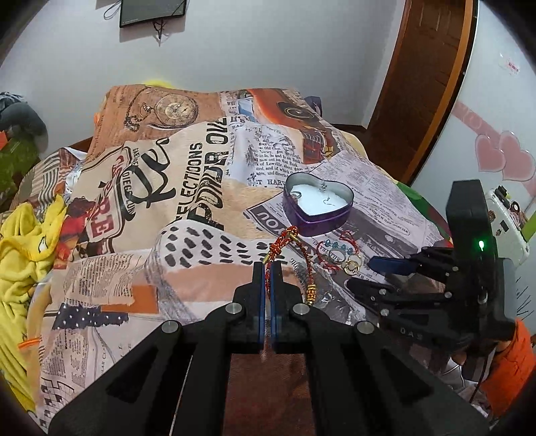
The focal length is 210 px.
- From the camera's view, compared with the newspaper-print cloth at pixel (155, 253), is the heart-shaped tin at pixel (310, 224) right or left?
a) left
b) right
- b
- i need to know: does the heart-shaped tin at pixel (310, 224) go farther from the camera or closer to the camera when it's moved to the newspaper-print cloth at pixel (155, 253)?
a) closer
b) farther
- a
- Is the heart-shaped tin at pixel (310, 224) more than 0.05 metres wide?
a) Yes
b) No
- a
